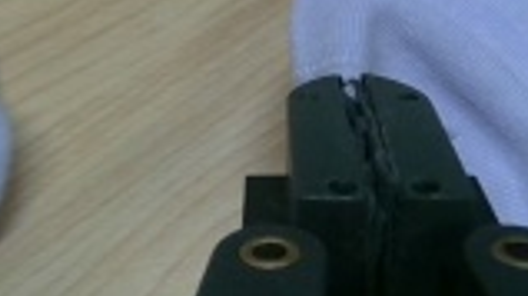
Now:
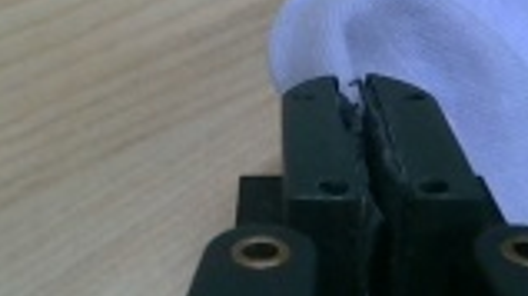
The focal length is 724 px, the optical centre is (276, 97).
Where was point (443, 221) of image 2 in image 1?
on the gripper
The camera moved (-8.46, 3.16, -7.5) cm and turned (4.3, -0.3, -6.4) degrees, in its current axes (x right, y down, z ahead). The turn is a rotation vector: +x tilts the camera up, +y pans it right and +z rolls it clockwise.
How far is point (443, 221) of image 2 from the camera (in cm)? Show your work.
In image 1: it moves with the camera, so can't triangulate
Estimated depth ~ 7.3 cm
